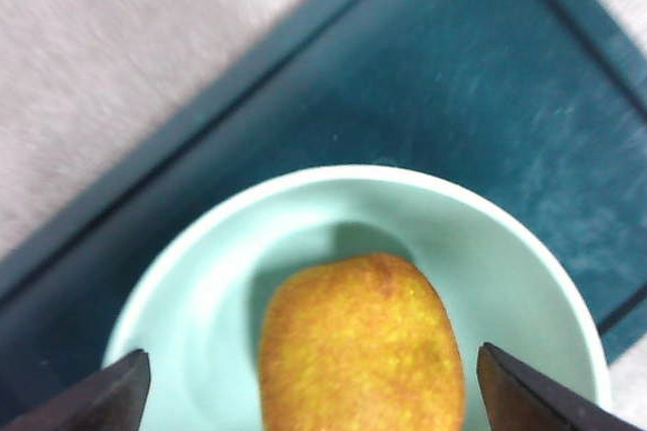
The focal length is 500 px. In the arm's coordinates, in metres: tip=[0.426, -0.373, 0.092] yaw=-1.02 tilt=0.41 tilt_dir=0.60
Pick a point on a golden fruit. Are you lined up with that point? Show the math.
Golden fruit: pixel (361, 377)
Spot straight below the gripper: (321, 354)
Gap right in the picture ~ 0.010 m
Gap up in the picture ~ -0.005 m
Picture right, in the arm's axes = (cos(yaw), sin(yaw)) = (cos(-1.02), sin(-1.02)) = (0.523, -0.852)
Picture up, in the arm's axes = (-sin(yaw), cos(yaw)) = (0.852, 0.523)
Move = gap right * picture right + gap up * picture up = 0.010 * (0.523, -0.852) + (-0.005) * (0.852, 0.523) = (0.001, -0.011) m
Target = tip + move = (0.426, -0.373) + (0.001, -0.011) = (0.427, -0.384) m
Distance to move = sqrt(0.001**2 + (-0.011)**2) = 0.011 m
Lined up (within 0.02 m)? 0.011 < 0.02, so yes
